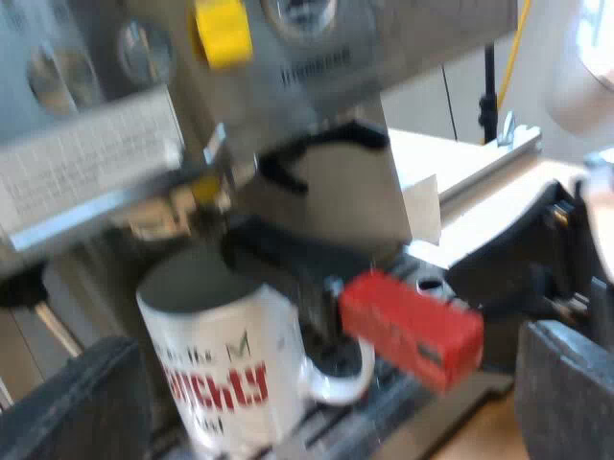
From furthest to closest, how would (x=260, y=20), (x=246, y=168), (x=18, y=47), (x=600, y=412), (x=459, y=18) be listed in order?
(x=459, y=18) → (x=246, y=168) → (x=260, y=20) → (x=18, y=47) → (x=600, y=412)

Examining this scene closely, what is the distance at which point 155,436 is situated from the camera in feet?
1.174

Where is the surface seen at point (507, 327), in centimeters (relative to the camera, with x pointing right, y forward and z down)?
(9.2, 27.9, 4.0)

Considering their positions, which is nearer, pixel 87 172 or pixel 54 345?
pixel 87 172

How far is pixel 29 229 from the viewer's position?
0.191 metres

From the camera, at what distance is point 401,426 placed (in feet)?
1.118

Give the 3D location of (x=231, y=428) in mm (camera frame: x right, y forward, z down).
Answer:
(-46, 325, 103)

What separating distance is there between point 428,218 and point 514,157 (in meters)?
0.203

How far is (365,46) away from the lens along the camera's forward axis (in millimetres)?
276

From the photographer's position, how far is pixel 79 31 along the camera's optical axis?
0.607ft

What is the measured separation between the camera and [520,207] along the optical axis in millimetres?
629

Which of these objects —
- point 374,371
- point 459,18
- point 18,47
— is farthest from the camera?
point 374,371

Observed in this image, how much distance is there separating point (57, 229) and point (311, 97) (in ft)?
0.400

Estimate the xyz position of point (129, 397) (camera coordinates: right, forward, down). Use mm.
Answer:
(-35, 110, 29)

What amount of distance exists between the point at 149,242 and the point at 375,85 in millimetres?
156

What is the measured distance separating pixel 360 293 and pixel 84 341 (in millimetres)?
201

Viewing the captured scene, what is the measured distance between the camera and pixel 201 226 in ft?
0.861

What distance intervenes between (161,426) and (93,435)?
28.5 cm

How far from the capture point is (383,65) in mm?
289

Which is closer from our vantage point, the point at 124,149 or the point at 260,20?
the point at 124,149

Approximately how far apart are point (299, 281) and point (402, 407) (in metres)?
0.170

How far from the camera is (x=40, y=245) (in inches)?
7.69
